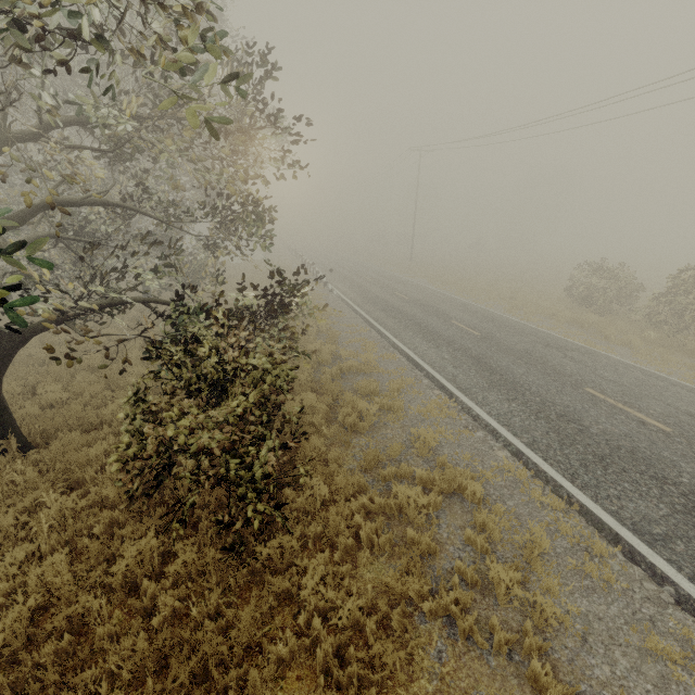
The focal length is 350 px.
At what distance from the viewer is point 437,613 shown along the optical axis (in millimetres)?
4441

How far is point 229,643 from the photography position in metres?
4.00

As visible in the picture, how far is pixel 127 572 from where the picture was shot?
4.80 meters

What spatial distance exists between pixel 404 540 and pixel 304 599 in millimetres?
1759

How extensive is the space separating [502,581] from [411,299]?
1801 centimetres

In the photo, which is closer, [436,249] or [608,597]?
[608,597]

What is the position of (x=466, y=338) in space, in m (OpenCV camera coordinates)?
(4.88, -0.38, 14.26)

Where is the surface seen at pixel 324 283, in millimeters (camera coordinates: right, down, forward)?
(-1765, -4802, 26266)

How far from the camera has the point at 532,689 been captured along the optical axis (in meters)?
3.75

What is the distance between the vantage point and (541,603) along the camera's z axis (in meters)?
4.59

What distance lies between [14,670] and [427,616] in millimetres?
4610

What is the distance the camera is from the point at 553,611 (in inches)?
164

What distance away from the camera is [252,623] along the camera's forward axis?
14.0 ft

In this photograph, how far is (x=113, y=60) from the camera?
9.77 ft

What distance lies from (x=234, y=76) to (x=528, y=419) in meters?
8.75

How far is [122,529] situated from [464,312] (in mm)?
16893

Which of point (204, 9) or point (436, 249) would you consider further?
point (436, 249)

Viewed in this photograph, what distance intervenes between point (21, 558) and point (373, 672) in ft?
16.6

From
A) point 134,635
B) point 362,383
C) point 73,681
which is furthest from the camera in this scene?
point 362,383

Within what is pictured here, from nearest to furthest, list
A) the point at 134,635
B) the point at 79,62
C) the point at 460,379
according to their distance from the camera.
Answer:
the point at 134,635 → the point at 460,379 → the point at 79,62

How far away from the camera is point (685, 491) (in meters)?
6.21

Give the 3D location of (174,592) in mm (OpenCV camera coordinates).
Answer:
(-2299, 3251, 4613)

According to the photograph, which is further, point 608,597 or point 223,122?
point 608,597
